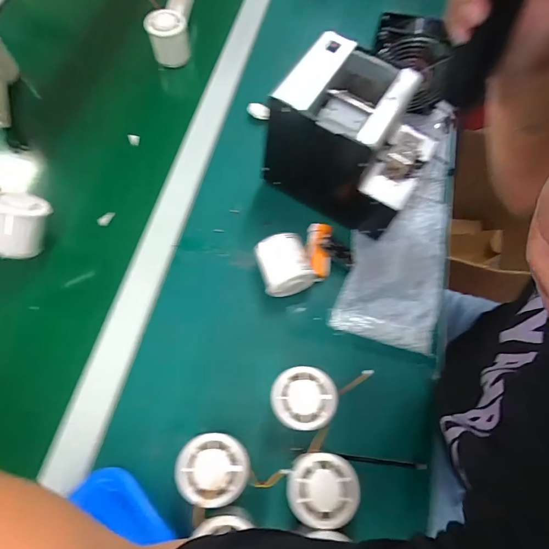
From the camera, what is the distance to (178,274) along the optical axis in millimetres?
445

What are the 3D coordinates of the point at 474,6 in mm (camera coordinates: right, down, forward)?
(132, -177, 237)

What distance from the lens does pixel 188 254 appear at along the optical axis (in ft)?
1.494

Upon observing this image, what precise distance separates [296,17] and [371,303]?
1.585 feet

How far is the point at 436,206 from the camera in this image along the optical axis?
50.5 centimetres

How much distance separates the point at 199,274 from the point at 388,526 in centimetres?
33.5

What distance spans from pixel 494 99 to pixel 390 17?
244 millimetres

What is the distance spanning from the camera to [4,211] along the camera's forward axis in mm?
366

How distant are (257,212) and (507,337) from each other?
31.9 centimetres

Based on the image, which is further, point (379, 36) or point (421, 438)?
point (379, 36)

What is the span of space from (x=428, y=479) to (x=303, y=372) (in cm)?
17.6

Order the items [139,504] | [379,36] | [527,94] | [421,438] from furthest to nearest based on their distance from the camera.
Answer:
[379,36]
[421,438]
[139,504]
[527,94]

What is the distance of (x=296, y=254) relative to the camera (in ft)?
1.351

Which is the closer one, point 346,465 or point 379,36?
point 346,465

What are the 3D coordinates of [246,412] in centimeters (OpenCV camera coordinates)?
(-3.0, 14.9, 38.7)

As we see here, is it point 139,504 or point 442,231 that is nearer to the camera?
point 139,504

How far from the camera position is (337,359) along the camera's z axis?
0.424m

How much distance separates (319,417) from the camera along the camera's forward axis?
0.344 m

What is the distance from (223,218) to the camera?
48.0 centimetres

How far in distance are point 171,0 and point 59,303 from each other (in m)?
0.552

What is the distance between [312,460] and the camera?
0.329m

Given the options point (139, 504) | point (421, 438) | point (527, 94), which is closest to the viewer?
point (527, 94)

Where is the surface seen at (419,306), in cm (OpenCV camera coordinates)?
(18.1, 3.9, 44.9)
